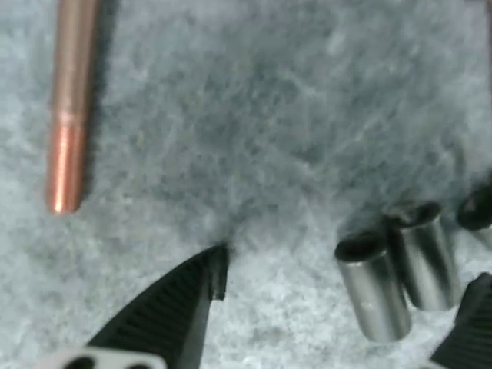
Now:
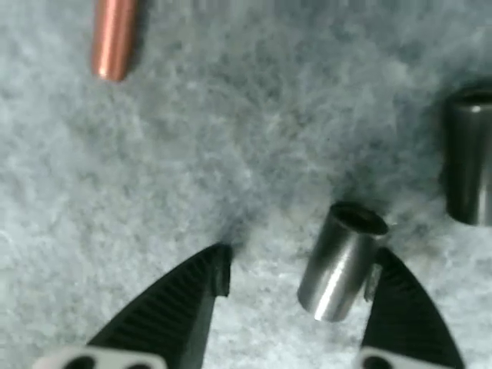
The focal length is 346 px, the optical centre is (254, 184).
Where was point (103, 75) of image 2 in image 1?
[59, 210]
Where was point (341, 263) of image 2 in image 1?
moved
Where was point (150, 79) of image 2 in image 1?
[101, 205]
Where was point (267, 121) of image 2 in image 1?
[208, 223]
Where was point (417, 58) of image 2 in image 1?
[315, 160]
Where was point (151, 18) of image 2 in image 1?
[98, 157]
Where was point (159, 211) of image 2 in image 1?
hidden
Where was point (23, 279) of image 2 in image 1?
out of view
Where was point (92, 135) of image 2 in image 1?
[51, 259]
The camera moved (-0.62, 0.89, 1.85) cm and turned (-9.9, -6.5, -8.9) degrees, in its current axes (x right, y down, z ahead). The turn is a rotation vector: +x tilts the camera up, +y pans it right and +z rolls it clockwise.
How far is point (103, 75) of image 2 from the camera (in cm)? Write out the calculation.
Match in image 1: (59, 210)
Lens distortion: small
With the camera's turn undone = (59, 210) rotated by (9.9, 6.5, 8.9) degrees = (109, 124)
Disparity in y = 124 - 75 = 49 px
Pixels from centre = 124 - 184 = -60 px
Depth = (focal length * move down - pixels from centre * move ahead) / disparity = (346 * 0.89 - (-60) * 1.85) / 49 = (307.94 - (-111)) / 49 = 418.94 / 49 = 8.5 cm
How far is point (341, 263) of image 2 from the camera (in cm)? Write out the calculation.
Match in image 1: it moved, so can't triangulate
Depth ~ 9.7 cm
